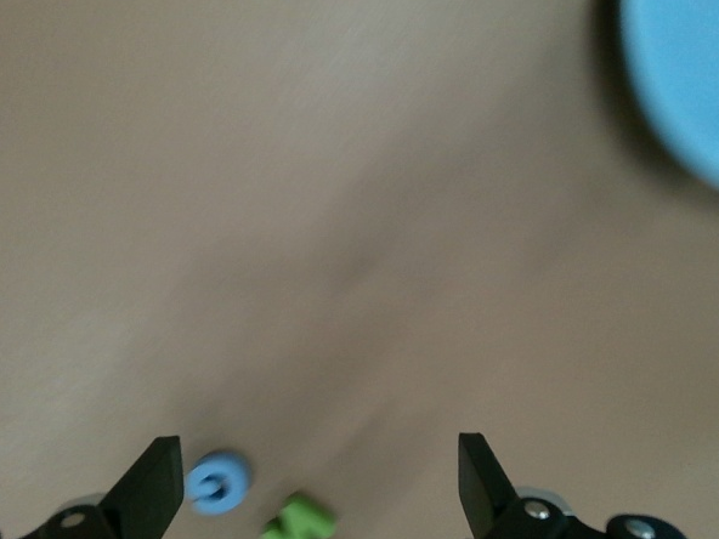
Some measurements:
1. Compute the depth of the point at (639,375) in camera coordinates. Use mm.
270 millimetres
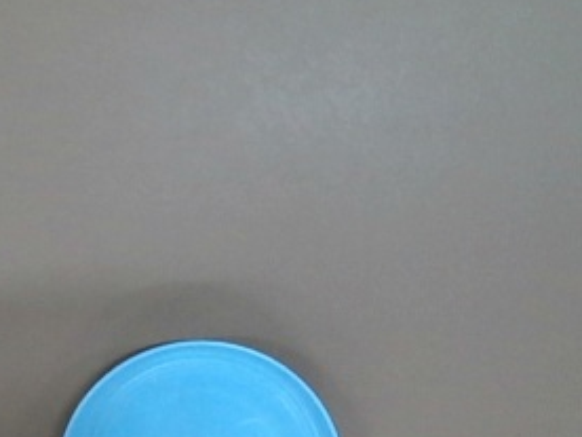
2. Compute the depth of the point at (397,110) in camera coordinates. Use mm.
571 millimetres
